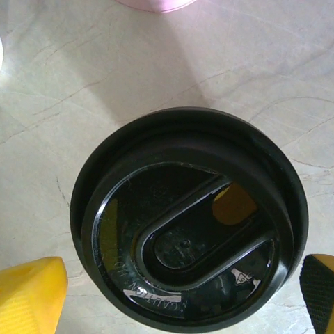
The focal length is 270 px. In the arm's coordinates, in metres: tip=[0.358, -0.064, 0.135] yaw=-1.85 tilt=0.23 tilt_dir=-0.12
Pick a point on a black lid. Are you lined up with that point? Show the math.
Black lid: at (189, 216)
Spot straight below the gripper: (184, 270)
Error right in the image ≈ 0.002 m
Error up in the image ≈ 0.020 m
Image right, in the arm's axes = (cos(yaw), sin(yaw)) = (cos(-1.85), sin(-1.85)) = (-0.276, -0.961)
Image up, in the arm's axes = (-sin(yaw), cos(yaw)) = (0.961, -0.276)
Move = error right * image right + error up * image up = 0.002 * (-0.276, -0.961) + 0.020 * (0.961, -0.276) = (0.019, -0.007) m
Target = tip + move = (0.358, -0.064) + (0.019, -0.007) = (0.377, -0.071) m
Distance to move = sqrt(0.019^2 + (-0.007)^2) = 0.02025 m
Lined up (within 0.02 m)? 0.02025 >= 0.02, so no
